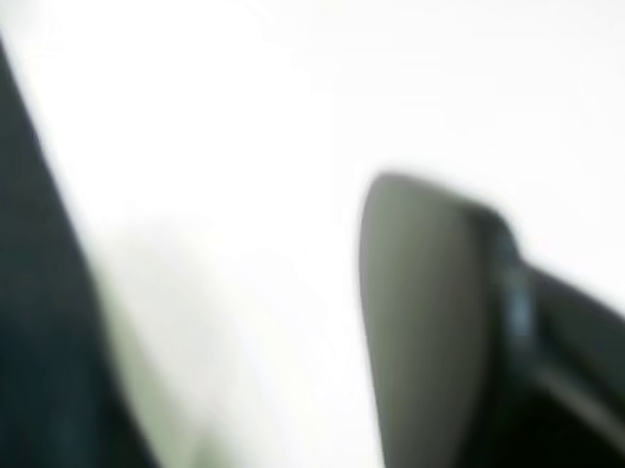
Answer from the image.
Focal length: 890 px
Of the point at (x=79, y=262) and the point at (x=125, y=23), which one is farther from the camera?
point at (x=125, y=23)
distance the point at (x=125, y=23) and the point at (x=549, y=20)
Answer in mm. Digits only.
79
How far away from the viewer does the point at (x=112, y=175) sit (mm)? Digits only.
158
